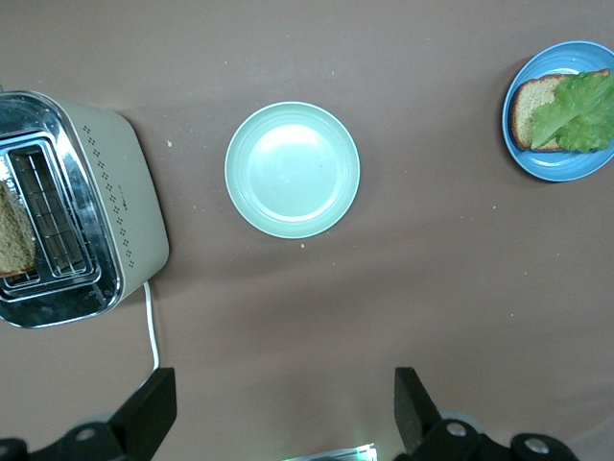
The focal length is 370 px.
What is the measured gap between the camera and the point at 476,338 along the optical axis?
0.641 m

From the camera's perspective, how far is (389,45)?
540mm

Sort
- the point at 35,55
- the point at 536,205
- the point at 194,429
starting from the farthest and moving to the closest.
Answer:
the point at 194,429 → the point at 536,205 → the point at 35,55

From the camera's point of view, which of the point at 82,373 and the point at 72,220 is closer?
the point at 72,220

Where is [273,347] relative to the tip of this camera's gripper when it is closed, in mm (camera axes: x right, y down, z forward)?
(-51, 128, 465)

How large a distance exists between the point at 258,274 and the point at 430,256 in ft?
0.923

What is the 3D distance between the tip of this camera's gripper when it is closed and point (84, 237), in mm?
336

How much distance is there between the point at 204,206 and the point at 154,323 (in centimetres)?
21.5

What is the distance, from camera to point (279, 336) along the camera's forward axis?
2.052 feet

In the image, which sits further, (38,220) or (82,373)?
(82,373)

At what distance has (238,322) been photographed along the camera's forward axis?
0.617 meters

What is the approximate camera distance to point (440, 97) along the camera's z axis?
0.558m

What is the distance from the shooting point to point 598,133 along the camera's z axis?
1.777 feet

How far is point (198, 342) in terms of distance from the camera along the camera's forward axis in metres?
0.622

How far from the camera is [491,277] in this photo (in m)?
0.619

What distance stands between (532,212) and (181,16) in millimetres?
613

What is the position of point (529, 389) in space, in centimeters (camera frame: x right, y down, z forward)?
(39.6, 28.0, 66.6)

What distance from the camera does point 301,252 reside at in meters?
0.597

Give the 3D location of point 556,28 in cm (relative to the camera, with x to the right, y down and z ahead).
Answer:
(36.5, -30.5, 54.6)

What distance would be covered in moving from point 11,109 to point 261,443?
0.621 meters

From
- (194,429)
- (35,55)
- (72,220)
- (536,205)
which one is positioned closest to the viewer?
(72,220)

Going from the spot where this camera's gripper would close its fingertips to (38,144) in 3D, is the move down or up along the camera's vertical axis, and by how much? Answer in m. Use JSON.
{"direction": "up", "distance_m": 0.154}

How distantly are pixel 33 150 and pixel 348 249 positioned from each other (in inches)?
16.78

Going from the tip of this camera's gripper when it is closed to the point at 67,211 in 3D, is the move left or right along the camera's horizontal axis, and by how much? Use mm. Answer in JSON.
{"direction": "left", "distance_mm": 248}

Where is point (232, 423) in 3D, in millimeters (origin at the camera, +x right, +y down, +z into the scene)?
(-138, 335, 656)

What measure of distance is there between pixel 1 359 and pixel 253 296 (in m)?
0.434
